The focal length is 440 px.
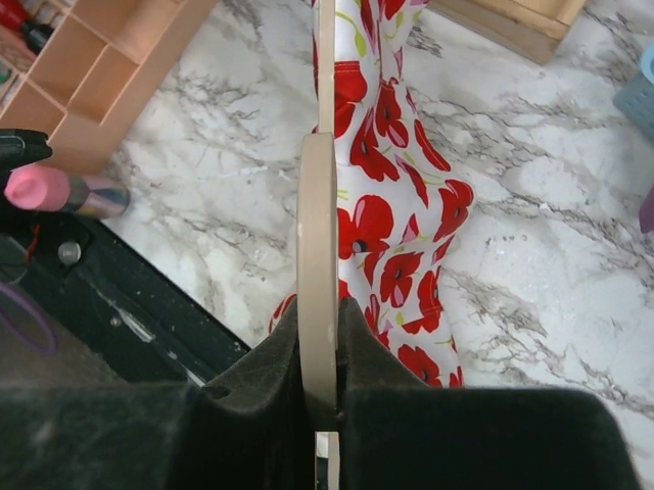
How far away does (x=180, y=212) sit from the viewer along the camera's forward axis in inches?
20.54

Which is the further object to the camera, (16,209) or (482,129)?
(16,209)

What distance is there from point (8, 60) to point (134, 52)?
136 mm

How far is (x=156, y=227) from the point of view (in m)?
0.528

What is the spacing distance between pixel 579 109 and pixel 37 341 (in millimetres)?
673

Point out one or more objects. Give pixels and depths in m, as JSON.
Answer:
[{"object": "pink-capped bottle", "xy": [62, 190], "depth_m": 0.435}]

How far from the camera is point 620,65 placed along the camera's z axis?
1.395ft

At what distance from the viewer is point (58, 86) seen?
0.483 m

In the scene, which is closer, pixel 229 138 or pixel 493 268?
pixel 493 268

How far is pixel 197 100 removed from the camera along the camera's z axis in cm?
51.8

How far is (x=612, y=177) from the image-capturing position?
42.6 centimetres

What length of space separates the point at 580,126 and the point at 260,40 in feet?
1.168

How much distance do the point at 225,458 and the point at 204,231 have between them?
0.493 meters

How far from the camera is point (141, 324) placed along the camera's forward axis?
1.734 ft

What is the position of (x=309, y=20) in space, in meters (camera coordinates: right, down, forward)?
(-0.019, -0.249, 0.492)

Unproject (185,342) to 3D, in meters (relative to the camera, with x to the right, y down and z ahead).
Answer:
(-0.163, 0.113, 0.517)

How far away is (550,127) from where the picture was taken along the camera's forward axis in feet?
1.438

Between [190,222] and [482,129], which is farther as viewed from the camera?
[190,222]
